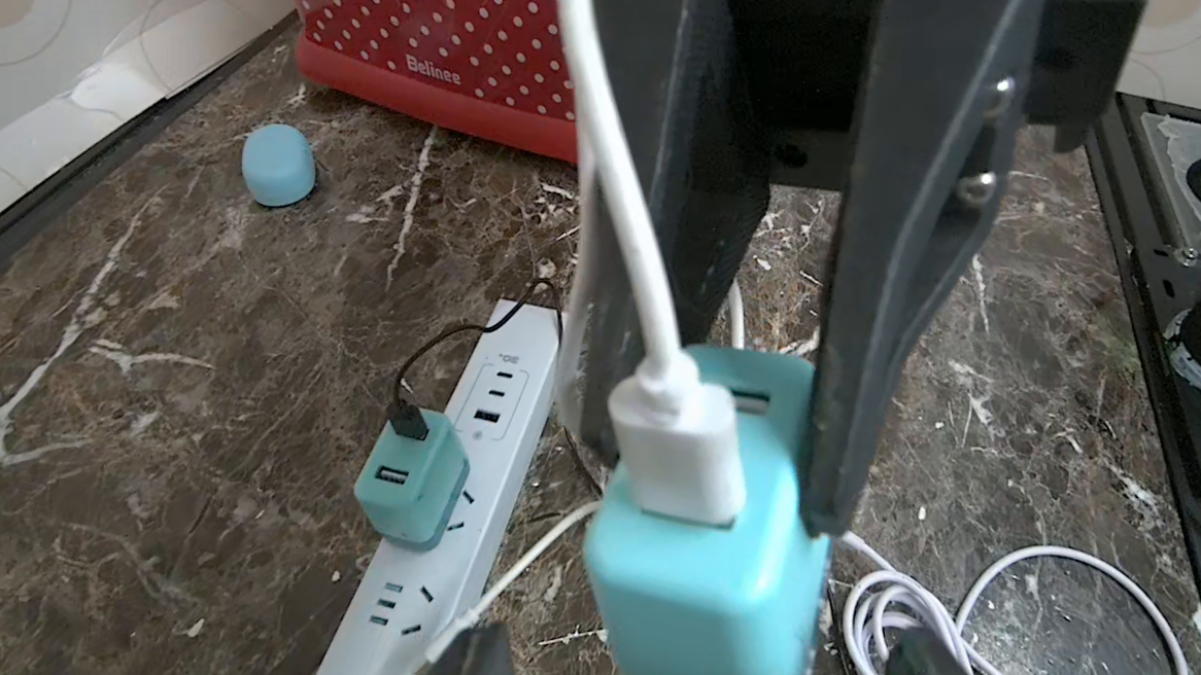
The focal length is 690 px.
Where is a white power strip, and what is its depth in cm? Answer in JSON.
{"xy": [418, 589], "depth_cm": 29.3}
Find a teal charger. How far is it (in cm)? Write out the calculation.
Pixel: (411, 477)
Edges: (370, 456), (458, 494)
Span in the image = sqrt((458 - 370)**2 + (494 - 456)**2) = 96 px
Physical span ~ 4.0 cm
Depth = focal length * physical span / span in the image = 690 * 4.0 / 96 = 28.8 cm
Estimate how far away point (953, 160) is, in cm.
9.2
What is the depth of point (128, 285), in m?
0.42
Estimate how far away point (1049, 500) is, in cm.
38.3
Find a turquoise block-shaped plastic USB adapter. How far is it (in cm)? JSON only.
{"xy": [707, 597], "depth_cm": 7.8}
